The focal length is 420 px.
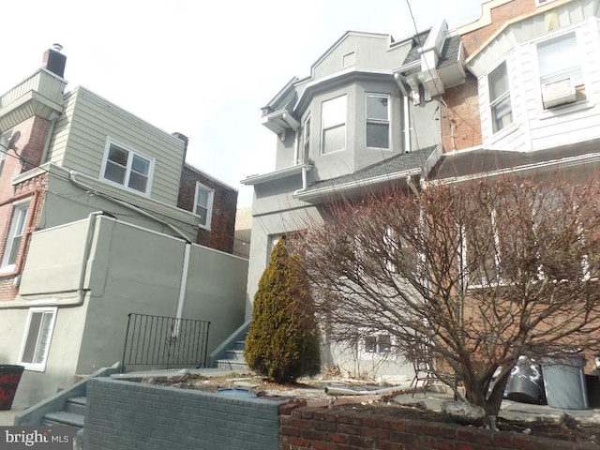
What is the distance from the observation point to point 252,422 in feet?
14.4

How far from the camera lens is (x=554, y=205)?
3.75 m

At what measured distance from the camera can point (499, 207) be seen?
12.4 feet

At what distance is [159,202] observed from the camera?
47.5 ft

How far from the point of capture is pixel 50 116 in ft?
43.3

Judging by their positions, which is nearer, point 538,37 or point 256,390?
point 256,390

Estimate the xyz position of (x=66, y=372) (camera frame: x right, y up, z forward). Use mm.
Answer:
(-4710, -2973, 8492)

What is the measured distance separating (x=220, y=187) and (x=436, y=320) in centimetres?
1496

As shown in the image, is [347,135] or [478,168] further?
[347,135]

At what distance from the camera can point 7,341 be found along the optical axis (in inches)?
408

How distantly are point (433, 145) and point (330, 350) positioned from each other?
5.70 metres

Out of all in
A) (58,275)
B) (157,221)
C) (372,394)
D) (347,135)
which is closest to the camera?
(372,394)

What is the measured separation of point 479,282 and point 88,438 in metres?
5.69

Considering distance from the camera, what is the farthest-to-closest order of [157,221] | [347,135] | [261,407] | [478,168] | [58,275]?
[157,221], [347,135], [58,275], [478,168], [261,407]

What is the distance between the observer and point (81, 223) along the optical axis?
31.4ft

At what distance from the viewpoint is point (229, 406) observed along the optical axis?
15.0 ft

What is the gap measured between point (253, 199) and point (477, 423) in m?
9.38

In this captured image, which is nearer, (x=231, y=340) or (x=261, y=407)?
(x=261, y=407)

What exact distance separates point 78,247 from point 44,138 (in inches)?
224

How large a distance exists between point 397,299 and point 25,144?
1293 centimetres

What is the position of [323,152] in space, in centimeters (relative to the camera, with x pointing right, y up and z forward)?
(67, 203, 1180)

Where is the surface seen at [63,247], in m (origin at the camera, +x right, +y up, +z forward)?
(-5.52, -0.54, 9.83)

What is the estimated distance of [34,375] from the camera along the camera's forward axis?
917 cm
